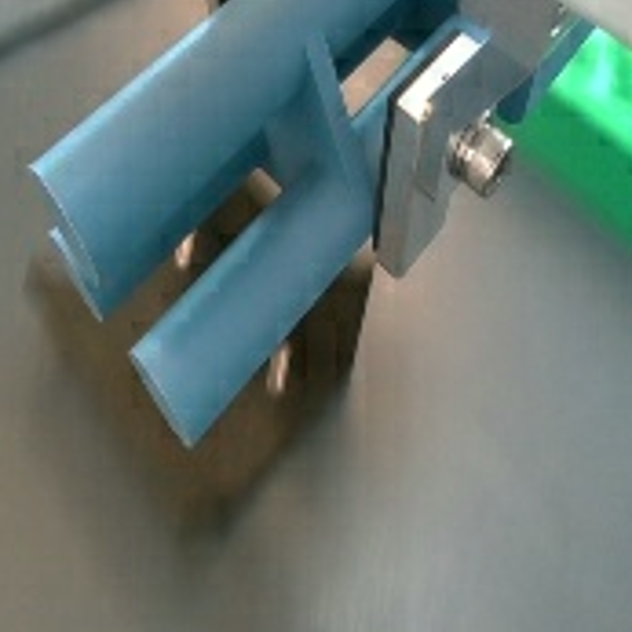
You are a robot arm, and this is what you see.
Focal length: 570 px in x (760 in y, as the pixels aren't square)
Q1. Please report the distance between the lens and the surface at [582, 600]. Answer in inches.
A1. roughly 10.2 in

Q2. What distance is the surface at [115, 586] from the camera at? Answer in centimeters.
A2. roughly 24.3 cm

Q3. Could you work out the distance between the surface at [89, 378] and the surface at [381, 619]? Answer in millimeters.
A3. roughly 162 mm

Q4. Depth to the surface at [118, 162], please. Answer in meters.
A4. roughly 0.109 m

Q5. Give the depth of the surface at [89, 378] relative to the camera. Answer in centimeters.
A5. roughly 28.1 cm

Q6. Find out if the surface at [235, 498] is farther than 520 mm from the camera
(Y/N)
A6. N

